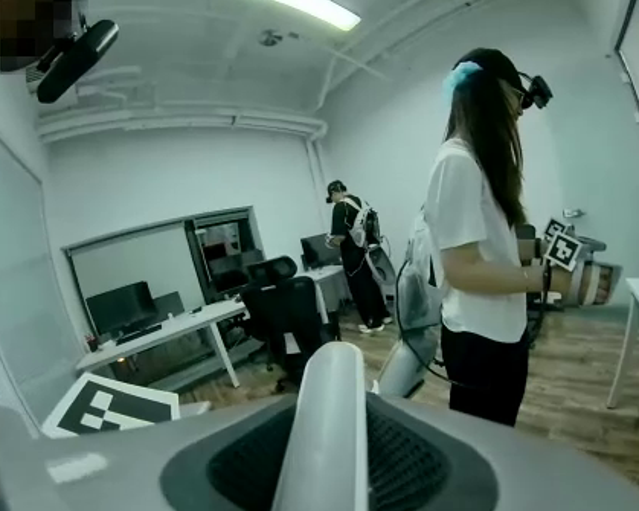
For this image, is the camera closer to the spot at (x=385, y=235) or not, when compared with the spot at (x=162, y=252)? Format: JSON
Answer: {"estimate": false}
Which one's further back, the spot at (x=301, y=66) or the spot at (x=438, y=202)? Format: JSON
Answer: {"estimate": "spot at (x=301, y=66)"}
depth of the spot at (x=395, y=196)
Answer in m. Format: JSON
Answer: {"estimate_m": 2.96}
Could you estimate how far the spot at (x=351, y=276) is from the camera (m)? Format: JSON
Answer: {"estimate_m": 2.54}
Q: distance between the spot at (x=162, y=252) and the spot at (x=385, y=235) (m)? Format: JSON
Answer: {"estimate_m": 2.86}
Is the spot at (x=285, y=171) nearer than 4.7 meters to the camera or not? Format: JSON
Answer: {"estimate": true}
